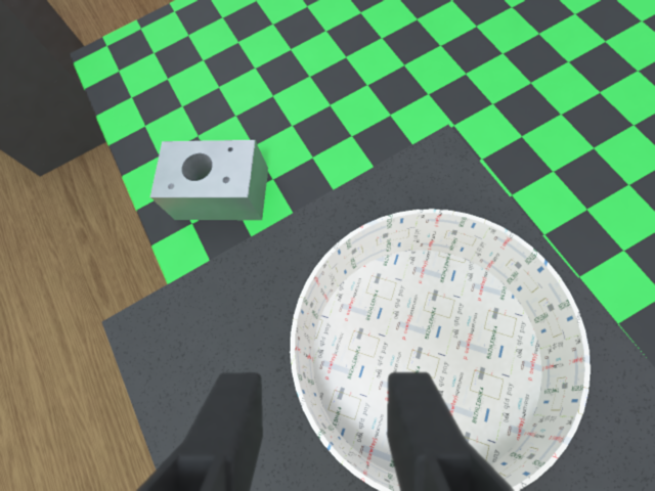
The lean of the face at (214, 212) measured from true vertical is 0 deg.
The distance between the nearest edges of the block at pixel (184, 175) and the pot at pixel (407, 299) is 11 cm.
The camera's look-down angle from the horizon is 69 deg.
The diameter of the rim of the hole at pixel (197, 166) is 3 cm.
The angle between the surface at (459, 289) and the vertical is 90 deg.
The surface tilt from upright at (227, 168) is 90 deg.
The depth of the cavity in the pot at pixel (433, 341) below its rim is 9 cm.
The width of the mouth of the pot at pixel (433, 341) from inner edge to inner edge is 21 cm.
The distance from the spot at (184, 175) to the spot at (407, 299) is 26 cm.
